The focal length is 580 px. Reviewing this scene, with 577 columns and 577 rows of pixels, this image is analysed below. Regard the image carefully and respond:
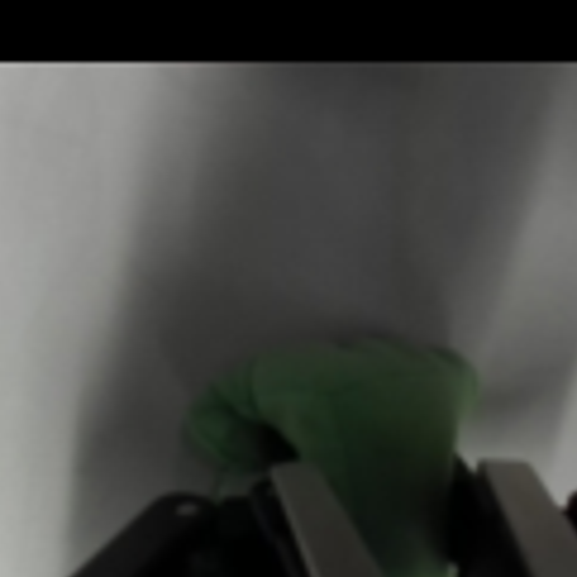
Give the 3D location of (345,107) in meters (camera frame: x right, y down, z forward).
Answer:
(0.014, -0.046, 0.158)

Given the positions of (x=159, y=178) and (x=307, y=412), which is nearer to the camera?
(x=307, y=412)

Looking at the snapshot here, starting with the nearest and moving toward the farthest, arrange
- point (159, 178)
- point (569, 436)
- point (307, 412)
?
point (307, 412) → point (159, 178) → point (569, 436)

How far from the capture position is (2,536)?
160 mm

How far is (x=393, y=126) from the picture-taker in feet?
0.526

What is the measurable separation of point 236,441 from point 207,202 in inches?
2.51

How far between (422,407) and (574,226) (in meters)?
0.074

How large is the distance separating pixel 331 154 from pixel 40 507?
5.16 inches

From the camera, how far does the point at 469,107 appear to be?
0.532 ft

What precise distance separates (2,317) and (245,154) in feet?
0.260

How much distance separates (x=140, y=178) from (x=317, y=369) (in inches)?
2.70

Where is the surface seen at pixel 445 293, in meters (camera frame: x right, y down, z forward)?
(0.044, 0.002, 0.167)

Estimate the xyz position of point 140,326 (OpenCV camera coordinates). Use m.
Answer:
(-0.041, 0.011, 0.158)

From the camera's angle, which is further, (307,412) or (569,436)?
(569,436)

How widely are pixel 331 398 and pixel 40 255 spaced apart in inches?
3.42

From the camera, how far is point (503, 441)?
17.4 cm

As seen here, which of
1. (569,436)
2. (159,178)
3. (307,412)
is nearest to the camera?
(307,412)

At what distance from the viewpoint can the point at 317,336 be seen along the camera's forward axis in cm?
16.4

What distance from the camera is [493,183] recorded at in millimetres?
165

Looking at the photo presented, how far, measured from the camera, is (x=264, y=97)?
0.511ft

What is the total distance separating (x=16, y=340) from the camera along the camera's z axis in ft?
0.507

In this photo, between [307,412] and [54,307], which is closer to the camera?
[307,412]

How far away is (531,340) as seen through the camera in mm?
171
